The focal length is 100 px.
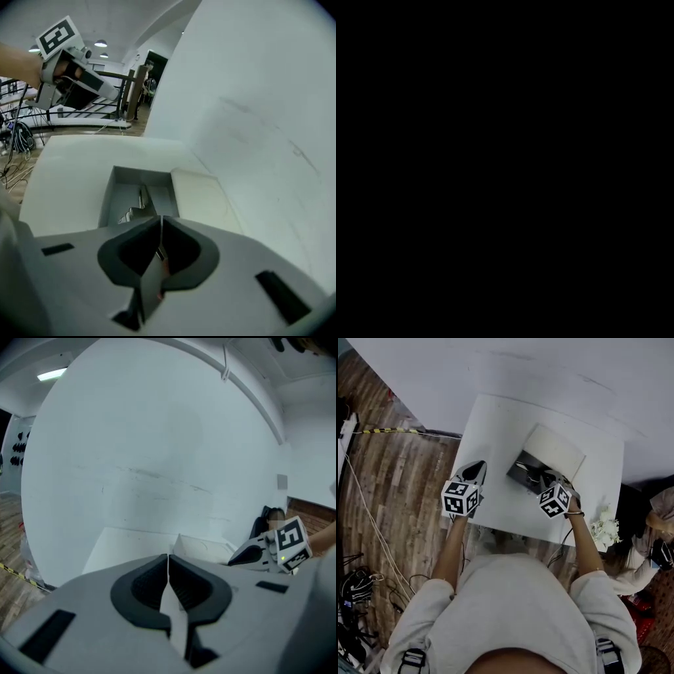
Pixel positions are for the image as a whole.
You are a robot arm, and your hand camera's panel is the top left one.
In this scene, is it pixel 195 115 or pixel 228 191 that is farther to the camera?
pixel 195 115

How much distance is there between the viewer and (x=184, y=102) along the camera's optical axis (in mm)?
536

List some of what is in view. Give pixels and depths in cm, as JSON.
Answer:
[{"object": "container", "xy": [108, 197], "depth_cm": 15.6}]

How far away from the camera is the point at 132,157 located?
0.313m

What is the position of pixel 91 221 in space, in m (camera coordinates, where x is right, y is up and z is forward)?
(-0.142, -0.101, 0.143)

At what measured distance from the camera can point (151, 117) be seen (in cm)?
90.6

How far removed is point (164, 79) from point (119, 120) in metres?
1.686

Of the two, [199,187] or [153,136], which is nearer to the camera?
[199,187]

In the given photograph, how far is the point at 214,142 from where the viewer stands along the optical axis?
41.3 cm

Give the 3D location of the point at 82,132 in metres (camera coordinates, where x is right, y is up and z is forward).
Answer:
(-1.561, 0.667, 1.415)

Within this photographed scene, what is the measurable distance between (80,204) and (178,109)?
2.214 ft

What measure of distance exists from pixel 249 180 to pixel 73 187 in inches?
20.48

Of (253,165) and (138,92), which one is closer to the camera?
(253,165)

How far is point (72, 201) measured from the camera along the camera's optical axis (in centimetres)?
14.7

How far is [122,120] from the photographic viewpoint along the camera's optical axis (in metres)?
2.019

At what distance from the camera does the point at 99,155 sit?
0.261 metres

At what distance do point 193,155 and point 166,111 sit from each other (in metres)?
0.441

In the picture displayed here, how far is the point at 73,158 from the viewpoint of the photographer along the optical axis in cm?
21.3
